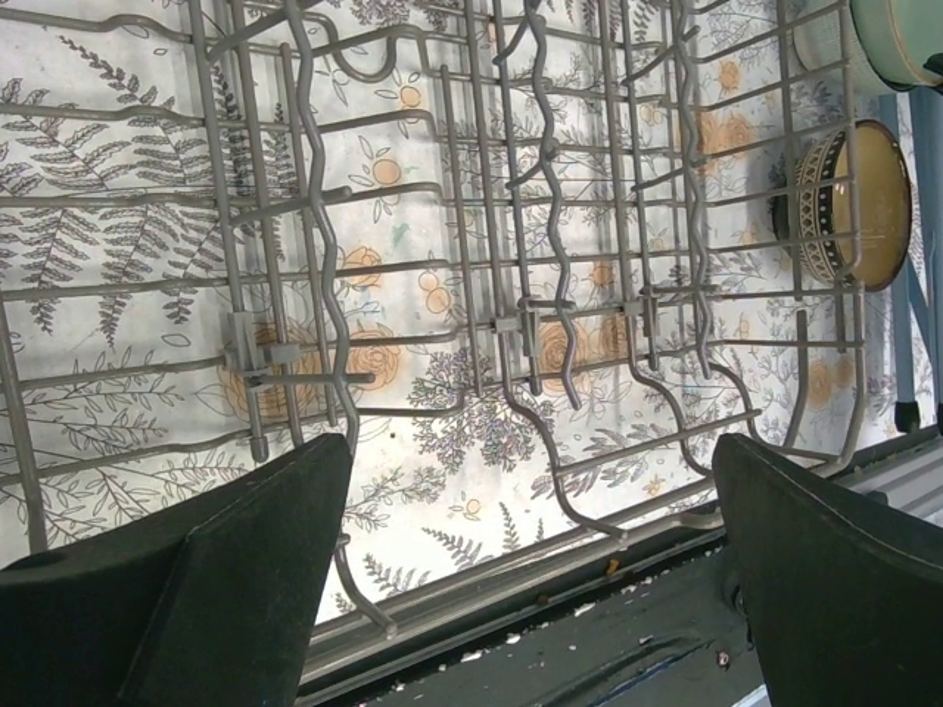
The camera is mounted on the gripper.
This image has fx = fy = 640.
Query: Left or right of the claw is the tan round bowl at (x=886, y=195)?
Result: right
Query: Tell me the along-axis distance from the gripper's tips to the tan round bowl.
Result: 28.8 cm
